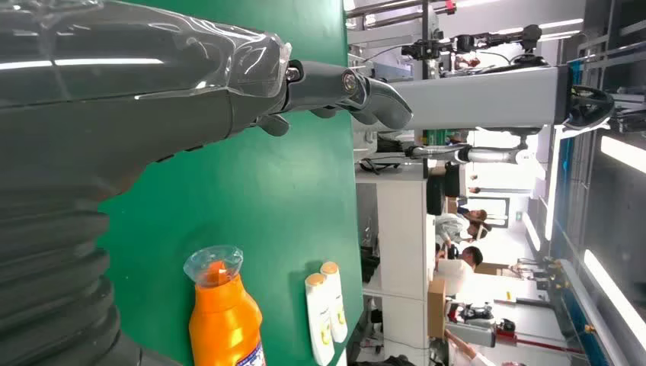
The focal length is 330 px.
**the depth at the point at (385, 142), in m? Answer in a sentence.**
The point at (385, 142) is at a depth of 2.288 m.

